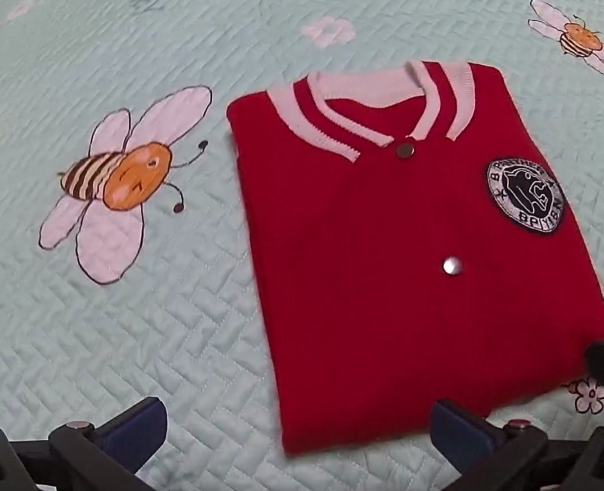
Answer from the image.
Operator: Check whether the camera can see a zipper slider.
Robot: No.
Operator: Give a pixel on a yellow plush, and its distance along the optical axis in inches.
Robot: There isn't a yellow plush in this view.
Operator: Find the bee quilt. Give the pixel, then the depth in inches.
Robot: 202,312, 11.2 inches
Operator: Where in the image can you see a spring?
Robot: I can't tell, because I don't see any spring.
